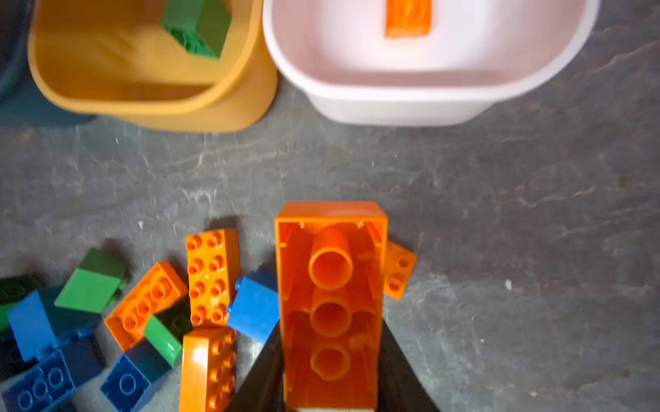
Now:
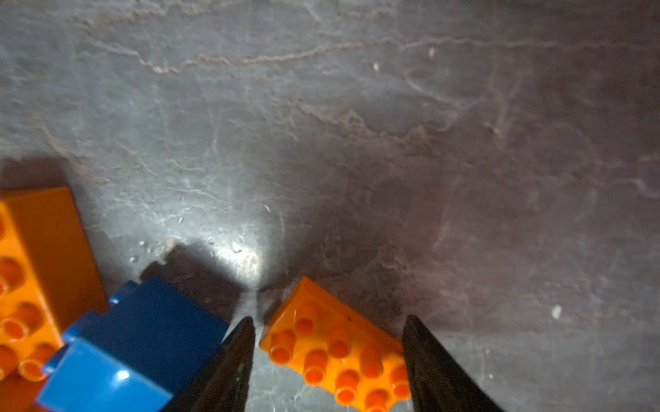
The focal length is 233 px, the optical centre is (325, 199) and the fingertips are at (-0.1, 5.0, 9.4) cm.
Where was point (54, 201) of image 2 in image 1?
[233, 234]
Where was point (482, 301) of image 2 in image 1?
[457, 279]
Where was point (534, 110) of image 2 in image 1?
[450, 172]
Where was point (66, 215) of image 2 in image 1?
[234, 242]
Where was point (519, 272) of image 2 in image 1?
[473, 258]
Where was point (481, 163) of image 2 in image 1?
[431, 199]
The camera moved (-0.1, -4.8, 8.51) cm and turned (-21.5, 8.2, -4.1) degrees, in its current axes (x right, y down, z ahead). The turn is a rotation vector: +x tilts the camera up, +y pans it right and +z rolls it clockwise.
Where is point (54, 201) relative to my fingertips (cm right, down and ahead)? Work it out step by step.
Same point in image 1: (233, 234)
Lens distortion: small
With the camera's turn undone = (233, 234) rotated by (21.5, -8.2, 4.1) degrees = (190, 136)
Shift in x = 190 − 54 = 136 px
Pixels from centre = 190 − 325 = -135 px
Depth = (focal length × move right − pixels from centre × move ahead) ÷ shift = (233 × (-0.1) − (-135) × 8.51) ÷ 136 = (-23.3 − (-1148.85)) ÷ 136 = 1125.55 ÷ 136 = 8.3 cm
Right of the camera = (x − centre x) × depth ÷ focal length = (54 − 325) × 8.3 ÷ 233 = -9.7 cm
Down from the camera = (y − centre y) × depth ÷ focal length = (201 − 199) × 8.3 ÷ 233 = 0.1 cm
Offset = (right, down, depth) − fingertips = (-9.7, 0.1, 8.3) − (-0.1, 5.0, 9.4) = (-9.6, -4.9, -1.1) cm
Would the fingertips close on that exact spot? no
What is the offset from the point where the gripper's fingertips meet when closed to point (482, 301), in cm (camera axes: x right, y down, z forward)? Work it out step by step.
Same point in image 1: (457, 279)
Lens distortion: small
With the camera's turn undone = (457, 279) rotated by (21.5, -8.2, 4.1) degrees = (408, 193)
Shift in y = 193 − 301 = -108 px
Pixels from centre = 193 − 199 = -6 px
Depth = (focal length × move down − pixels from centre × move ahead) ÷ shift = (233 × (-4.8) − (-6) × 8.51) ÷ (-108) = (-1118.4 − (-51.06)) ÷ (-108) = -1067.34 ÷ (-108) = 9.9 cm
Right of the camera ≈ 6.7 cm
Down from the camera ≈ 4.1 cm
Offset = (right, down, depth) − fingertips = (6.7, 4.1, 9.9) − (-0.1, 5.0, 9.4) = (6.8, -0.9, 0.5) cm
Would the fingertips close on that exact spot? no
